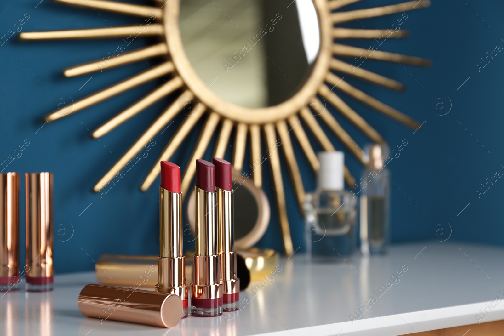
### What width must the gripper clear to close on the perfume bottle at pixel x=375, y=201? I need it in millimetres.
28 mm

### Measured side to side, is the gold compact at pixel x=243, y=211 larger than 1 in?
yes

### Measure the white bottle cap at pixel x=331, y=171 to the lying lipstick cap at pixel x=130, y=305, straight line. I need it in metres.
0.268 m

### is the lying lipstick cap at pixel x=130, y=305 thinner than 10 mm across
no

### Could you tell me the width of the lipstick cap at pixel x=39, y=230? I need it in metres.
0.019 m

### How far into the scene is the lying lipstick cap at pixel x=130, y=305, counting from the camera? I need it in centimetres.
46.7 cm

